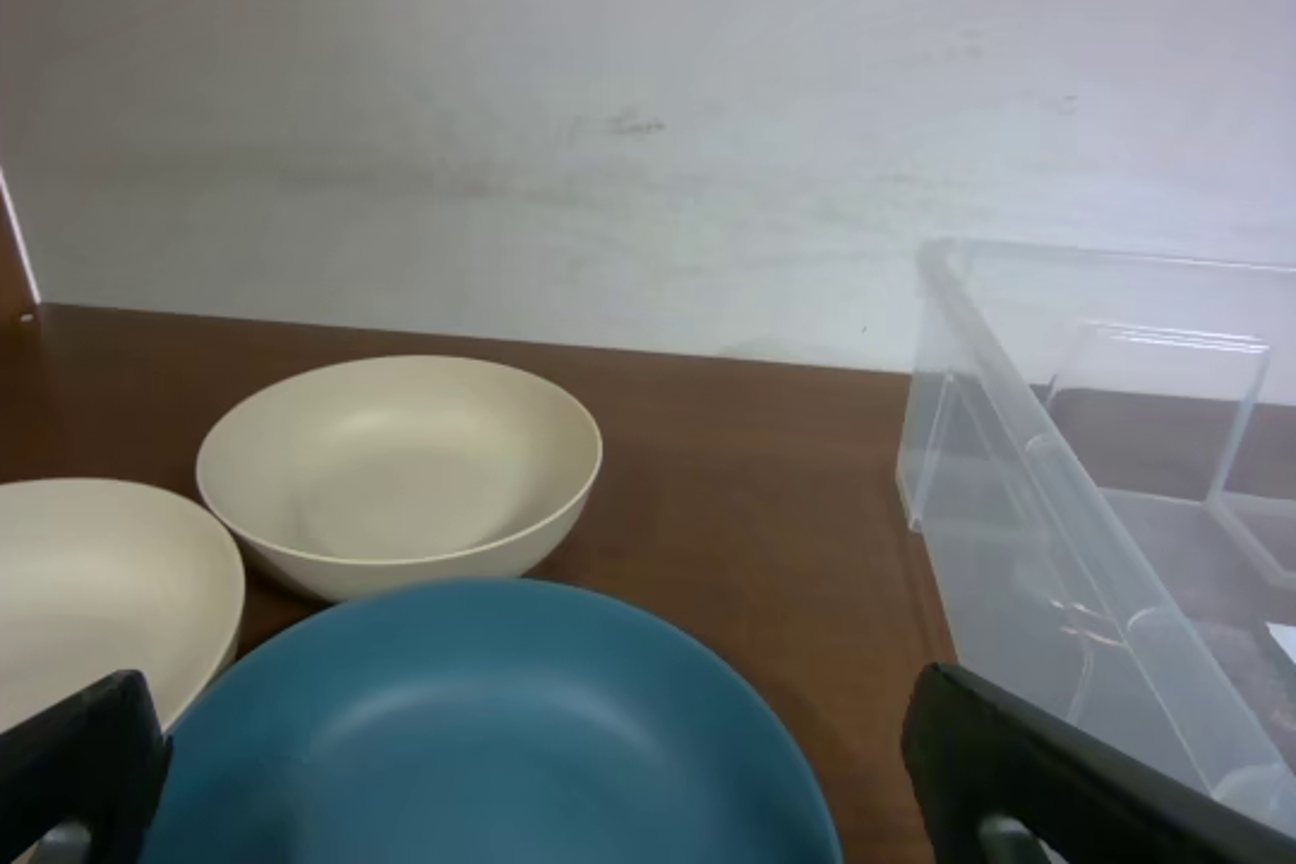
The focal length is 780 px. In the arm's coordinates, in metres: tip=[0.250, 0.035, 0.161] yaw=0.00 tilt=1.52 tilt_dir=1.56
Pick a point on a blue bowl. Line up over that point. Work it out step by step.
Blue bowl: at (478, 721)
Where the gripper would land: below the image
Gap right in the image ~ -0.018 m
Gap up in the image ~ 0.137 m
Image right, in the arm's axes = (cos(yaw), sin(yaw)) = (cos(0.00), sin(0.00)) = (1.000, 0.000)
Image up, in the arm's axes = (-sin(yaw), cos(yaw)) = (0.000, 1.000)
Move = gap right * image right + gap up * image up = -0.018 * (1.000, 0.000) + 0.137 * (0.000, 1.000) = (-0.018, 0.137) m
Target = tip + move = (0.250, 0.035) + (-0.018, 0.137) = (0.232, 0.172) m
Distance to move = sqrt((-0.018)**2 + 0.137**2) = 0.138 m
Lined up to begin with (within 0.02 m)? 0.138 >= 0.02, so no
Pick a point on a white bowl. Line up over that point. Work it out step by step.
White bowl: at (399, 471)
Where the gripper would land: below the image
Gap right in the image ~ -0.077 m
Gap up in the image ~ 0.322 m
Image right, in the arm's axes = (cos(yaw), sin(yaw)) = (cos(0.00), sin(0.00)) = (1.000, 0.000)
Image up, in the arm's axes = (-sin(yaw), cos(yaw)) = (0.000, 1.000)
Move = gap right * image right + gap up * image up = -0.077 * (1.000, 0.000) + 0.322 * (0.000, 1.000) = (-0.077, 0.322) m
Target = tip + move = (0.250, 0.035) + (-0.077, 0.322) = (0.173, 0.357) m
Distance to move = sqrt((-0.077)**2 + 0.322**2) = 0.331 m
Lined up to begin with (within 0.02 m)? 0.331 >= 0.02, so no
